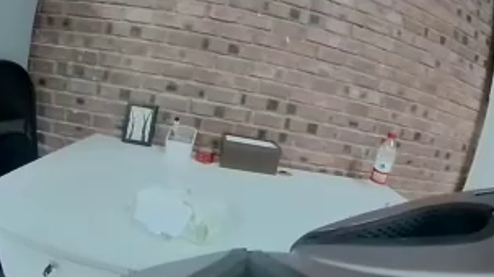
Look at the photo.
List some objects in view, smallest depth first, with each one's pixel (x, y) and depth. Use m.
brown box: [245, 153]; 0.808 m
plastic bottle: [387, 152]; 0.826 m
black picture frame: [131, 134]; 0.847 m
white container: [180, 139]; 0.860 m

